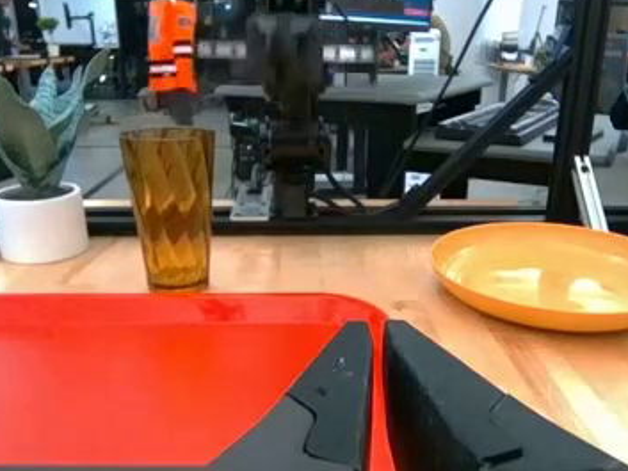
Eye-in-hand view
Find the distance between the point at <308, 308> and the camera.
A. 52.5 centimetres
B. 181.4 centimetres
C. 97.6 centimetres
A. 52.5 centimetres
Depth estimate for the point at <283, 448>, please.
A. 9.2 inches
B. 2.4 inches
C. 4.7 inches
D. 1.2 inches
B. 2.4 inches
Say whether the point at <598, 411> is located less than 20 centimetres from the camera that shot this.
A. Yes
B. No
B. No
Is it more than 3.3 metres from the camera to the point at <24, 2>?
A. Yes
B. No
A. Yes
